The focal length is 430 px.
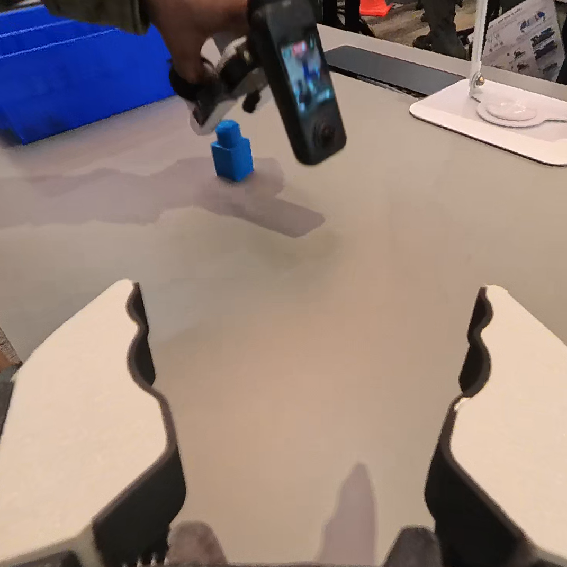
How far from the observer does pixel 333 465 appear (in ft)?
0.817

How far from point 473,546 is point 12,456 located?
0.076 m

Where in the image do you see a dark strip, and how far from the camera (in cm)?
(389, 69), 70.4 cm

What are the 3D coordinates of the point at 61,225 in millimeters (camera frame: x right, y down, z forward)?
(-222, -56, 455)

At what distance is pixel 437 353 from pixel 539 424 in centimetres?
23.9

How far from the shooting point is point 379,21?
3.568m

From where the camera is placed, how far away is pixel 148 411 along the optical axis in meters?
0.078

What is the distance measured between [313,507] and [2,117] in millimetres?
585

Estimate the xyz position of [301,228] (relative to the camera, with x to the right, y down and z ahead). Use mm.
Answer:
(21, -51, 420)

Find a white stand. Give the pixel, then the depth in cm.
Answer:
[515, 122], 52.9 cm

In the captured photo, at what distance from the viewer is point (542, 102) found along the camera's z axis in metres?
0.569

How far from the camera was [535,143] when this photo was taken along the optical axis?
1.623 feet

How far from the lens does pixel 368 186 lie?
466mm

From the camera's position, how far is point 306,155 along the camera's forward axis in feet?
1.121

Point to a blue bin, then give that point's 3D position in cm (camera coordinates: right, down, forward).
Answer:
[53, 69], at (-27.8, -25.9, 56.3)

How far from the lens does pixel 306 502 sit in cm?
23.5
